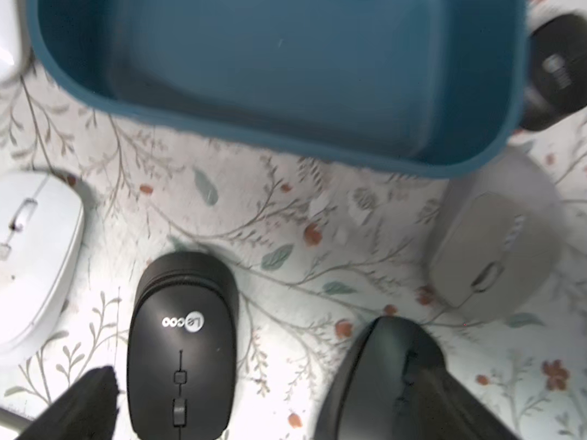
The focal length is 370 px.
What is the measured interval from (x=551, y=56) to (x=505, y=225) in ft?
0.36

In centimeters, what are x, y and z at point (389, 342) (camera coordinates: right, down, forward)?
(5.4, 6.4, 22.2)

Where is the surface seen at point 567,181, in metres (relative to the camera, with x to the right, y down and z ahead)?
(0.190, -0.027, 0.266)

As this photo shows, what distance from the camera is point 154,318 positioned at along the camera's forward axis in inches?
7.51

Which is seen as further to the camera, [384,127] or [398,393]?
[384,127]

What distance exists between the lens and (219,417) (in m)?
0.20

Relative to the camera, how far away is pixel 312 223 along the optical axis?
0.774ft

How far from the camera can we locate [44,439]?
0.07m

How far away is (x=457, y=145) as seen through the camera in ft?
0.70

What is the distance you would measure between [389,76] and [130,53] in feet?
0.55

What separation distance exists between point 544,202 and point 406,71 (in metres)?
0.11

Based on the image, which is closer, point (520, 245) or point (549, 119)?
point (520, 245)

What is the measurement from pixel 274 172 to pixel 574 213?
210 mm

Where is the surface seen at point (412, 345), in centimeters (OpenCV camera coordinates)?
(6.8, 6.6, 22.4)

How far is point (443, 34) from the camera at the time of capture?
0.805ft

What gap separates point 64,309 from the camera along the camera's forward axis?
0.21 metres

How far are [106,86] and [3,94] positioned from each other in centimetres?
6.4

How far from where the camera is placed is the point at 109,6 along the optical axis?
208 mm

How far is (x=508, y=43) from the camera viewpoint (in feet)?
0.64

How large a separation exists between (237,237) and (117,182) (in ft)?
0.26

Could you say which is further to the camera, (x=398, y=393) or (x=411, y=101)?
(x=411, y=101)
